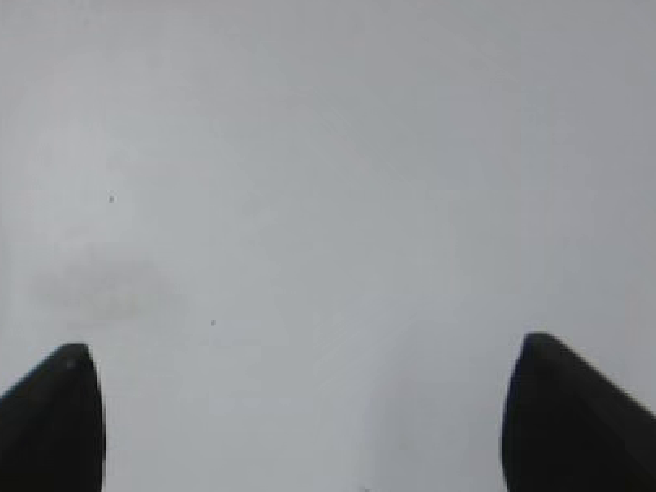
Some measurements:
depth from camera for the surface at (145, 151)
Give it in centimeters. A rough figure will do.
About 38cm.
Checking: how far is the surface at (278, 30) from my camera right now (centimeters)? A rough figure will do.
I'd estimate 38cm.
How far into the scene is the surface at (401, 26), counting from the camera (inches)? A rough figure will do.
I'd estimate 15in.
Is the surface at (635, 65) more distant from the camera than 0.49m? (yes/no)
no
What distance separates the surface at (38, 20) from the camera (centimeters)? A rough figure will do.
38cm, roughly.
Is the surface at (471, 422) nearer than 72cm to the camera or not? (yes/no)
yes
